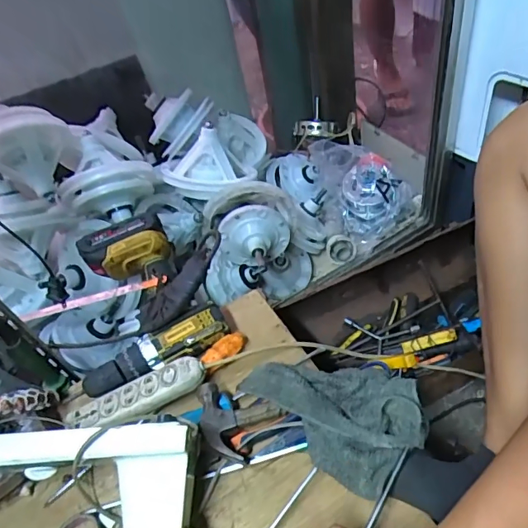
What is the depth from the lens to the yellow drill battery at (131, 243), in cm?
68.0
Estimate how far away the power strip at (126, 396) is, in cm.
58.9
